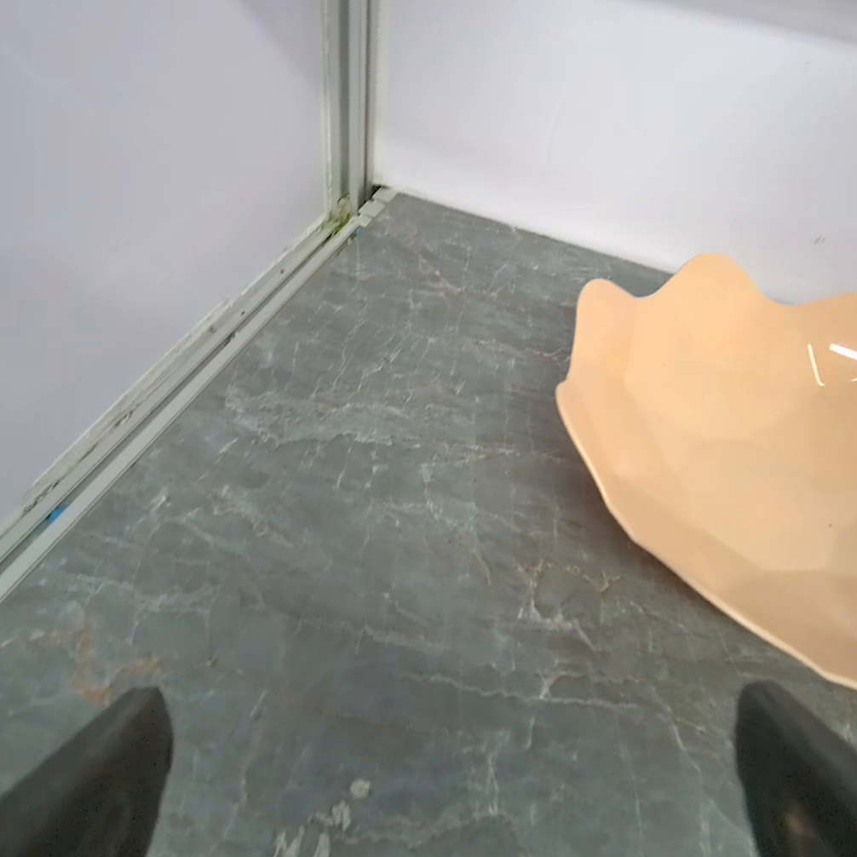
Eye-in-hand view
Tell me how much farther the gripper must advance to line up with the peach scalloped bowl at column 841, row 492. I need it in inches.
7.8 in along the approach axis.

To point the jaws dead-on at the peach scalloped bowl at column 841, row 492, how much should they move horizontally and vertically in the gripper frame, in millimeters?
Shift 226 mm to the right and 100 mm down.

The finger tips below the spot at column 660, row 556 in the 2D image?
Yes.

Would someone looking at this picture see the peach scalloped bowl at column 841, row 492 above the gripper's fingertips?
Yes.

